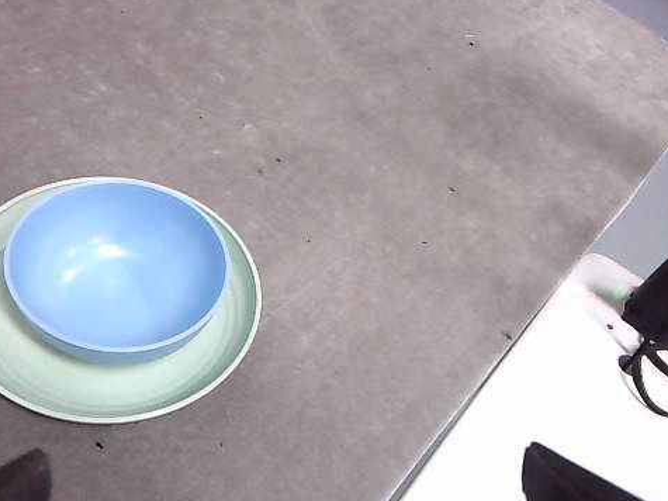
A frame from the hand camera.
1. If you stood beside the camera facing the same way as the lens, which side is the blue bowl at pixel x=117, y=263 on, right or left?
Left.
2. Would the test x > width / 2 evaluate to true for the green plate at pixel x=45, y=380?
No.
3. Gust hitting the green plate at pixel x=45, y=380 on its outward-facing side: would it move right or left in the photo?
Right.
